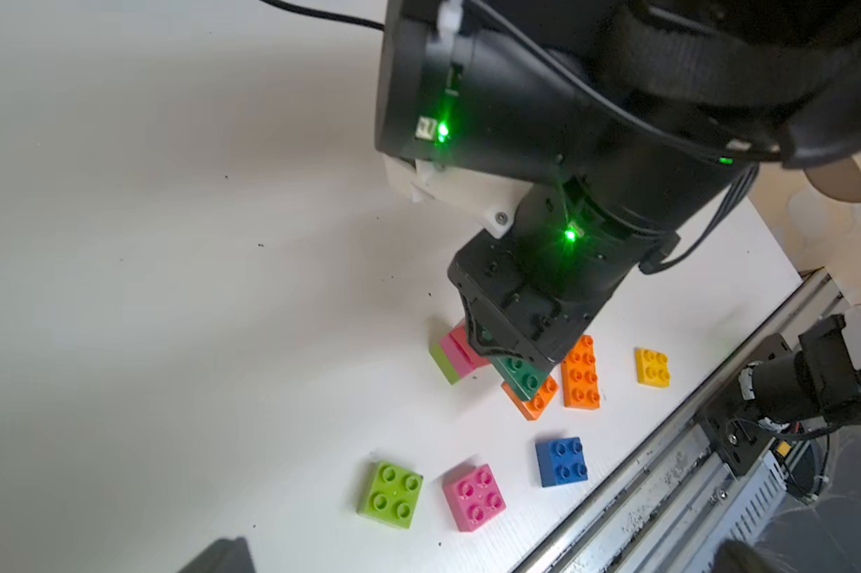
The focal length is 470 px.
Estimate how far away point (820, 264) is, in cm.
70.6
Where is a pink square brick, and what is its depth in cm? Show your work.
Position in the image: (476, 502)
Opposite edges: (450, 509), (498, 489)
Size in the image = √((498 − 450)² + (509 − 489)²) = 52 px
True size ≈ 3.5 cm
Distance = focal length × true size ÷ size in the image = 470 × 3.5 ÷ 52 = 31.6 cm
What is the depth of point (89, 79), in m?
0.327
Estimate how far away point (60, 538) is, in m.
0.238
